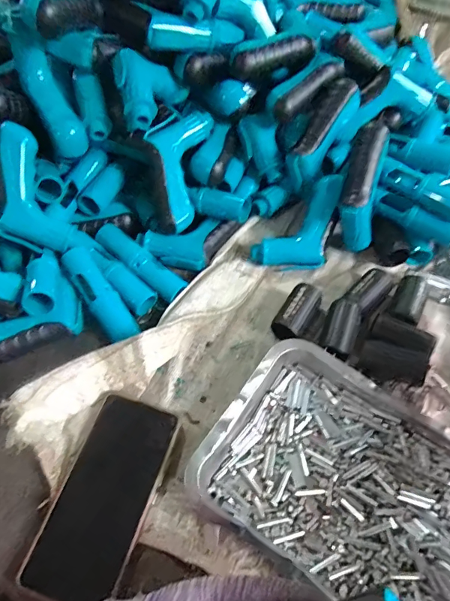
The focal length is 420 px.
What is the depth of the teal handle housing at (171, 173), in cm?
48.8
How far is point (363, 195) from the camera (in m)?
0.460
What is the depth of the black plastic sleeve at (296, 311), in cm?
45.2
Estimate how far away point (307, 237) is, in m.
0.476
